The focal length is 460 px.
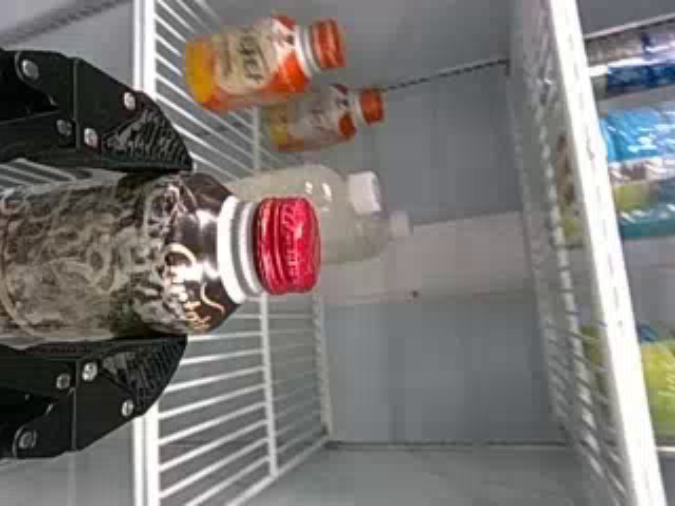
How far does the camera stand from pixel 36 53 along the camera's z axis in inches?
4.46

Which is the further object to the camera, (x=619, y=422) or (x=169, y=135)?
(x=619, y=422)

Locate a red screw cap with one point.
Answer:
(290,245)

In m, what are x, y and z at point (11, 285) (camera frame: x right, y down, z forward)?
(-0.121, 0.012, 0.169)

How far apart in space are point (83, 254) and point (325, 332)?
1.575 ft

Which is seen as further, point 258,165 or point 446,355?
point 446,355

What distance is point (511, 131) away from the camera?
57.7cm

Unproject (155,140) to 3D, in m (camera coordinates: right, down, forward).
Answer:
(-0.066, -0.041, 0.165)

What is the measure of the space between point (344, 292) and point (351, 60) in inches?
11.68

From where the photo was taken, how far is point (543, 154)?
39.3 centimetres

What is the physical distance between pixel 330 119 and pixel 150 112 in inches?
13.70

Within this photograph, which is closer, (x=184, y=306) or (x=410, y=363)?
(x=184, y=306)

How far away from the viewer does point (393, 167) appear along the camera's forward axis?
626 mm

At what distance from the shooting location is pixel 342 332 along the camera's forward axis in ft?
2.04

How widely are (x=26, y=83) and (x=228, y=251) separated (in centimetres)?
8.5

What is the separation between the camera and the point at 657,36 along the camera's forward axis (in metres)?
0.41

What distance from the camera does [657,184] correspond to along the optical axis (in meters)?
0.27

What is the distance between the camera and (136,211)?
168 mm
